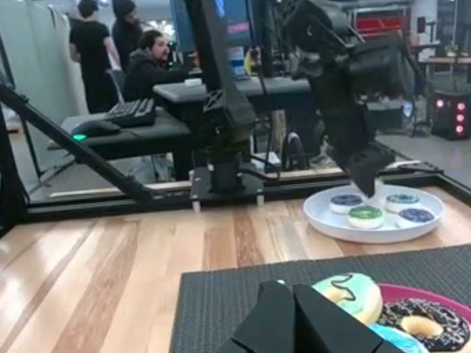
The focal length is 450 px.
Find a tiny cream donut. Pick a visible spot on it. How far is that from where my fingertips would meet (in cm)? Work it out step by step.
Where the fingertips would meet: at (293, 301), depth ≈ 10.9 cm
Tiny cream donut: at (364, 216), depth ≈ 60.8 cm
Ahead = object depth − fingertip depth = 60.8 − 10.9 = 49.9 cm
Right of the fingertips ≈ 14.5 cm
Down from the fingertips ≈ -3.0 cm
Distance = √(ahead² + right² + down²) = √(49.9² + 14.5² + (-3.0)²) = 52.1 cm
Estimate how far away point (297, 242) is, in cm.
58.9
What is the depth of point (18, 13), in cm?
263.2
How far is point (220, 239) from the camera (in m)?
0.62
